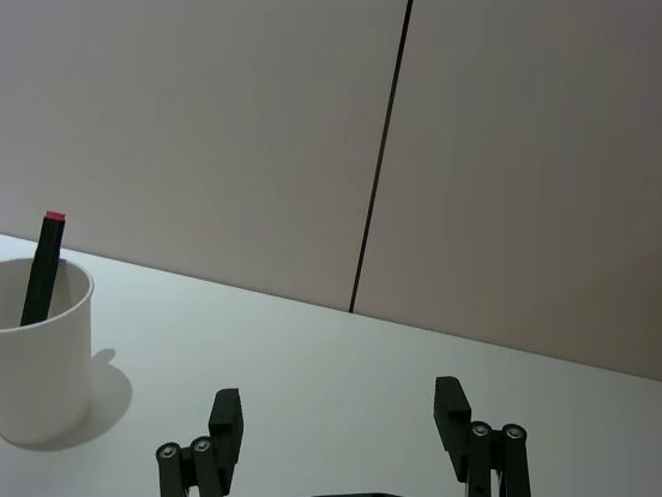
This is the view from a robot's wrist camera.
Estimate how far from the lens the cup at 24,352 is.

290 millimetres

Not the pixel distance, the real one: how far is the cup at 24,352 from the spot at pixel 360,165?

310 millimetres

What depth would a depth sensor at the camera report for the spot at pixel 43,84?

476 millimetres

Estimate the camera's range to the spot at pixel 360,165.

455 millimetres

